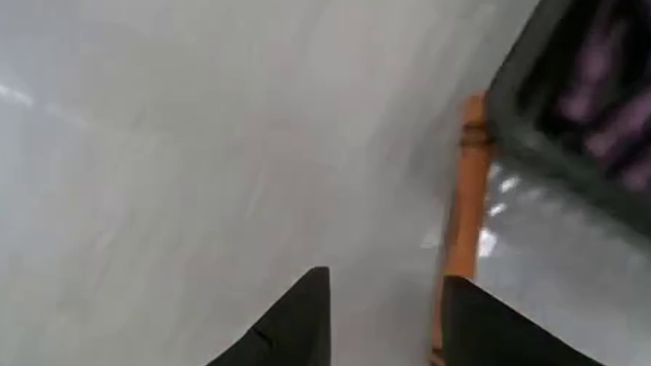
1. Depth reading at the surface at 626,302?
The surface at 626,302 sits about 12.7 centimeters away.
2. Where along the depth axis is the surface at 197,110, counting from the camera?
13.6 centimeters.
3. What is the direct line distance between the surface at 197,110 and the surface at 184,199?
roughly 2.5 centimeters
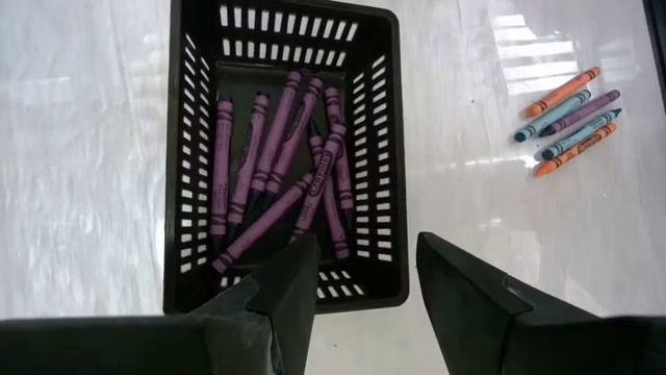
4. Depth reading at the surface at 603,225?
The surface at 603,225 sits about 27.6 centimeters away.
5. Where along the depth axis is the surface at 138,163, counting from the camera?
19.1 centimeters.
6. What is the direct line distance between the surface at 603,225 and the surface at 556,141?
roughly 8.2 centimeters
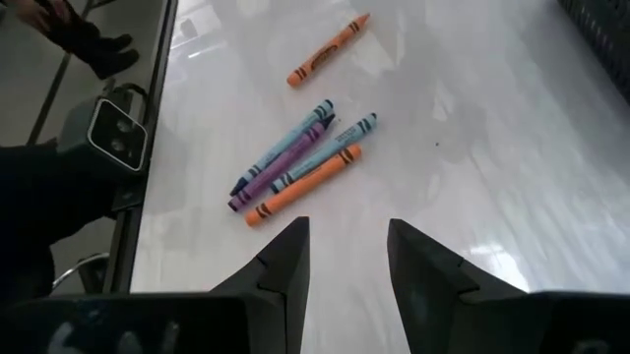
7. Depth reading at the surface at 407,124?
The surface at 407,124 sits about 20.4 centimeters away.
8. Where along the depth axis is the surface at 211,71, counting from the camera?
29.2 centimeters.
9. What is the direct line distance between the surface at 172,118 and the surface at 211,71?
roughly 5.8 centimeters
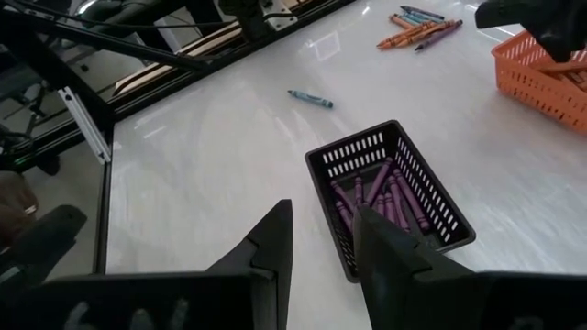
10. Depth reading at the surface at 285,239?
The surface at 285,239 sits about 7.8 centimeters away.
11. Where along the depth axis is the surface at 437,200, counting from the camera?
28.1 centimeters.
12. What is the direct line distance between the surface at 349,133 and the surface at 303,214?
roughly 13.7 centimeters
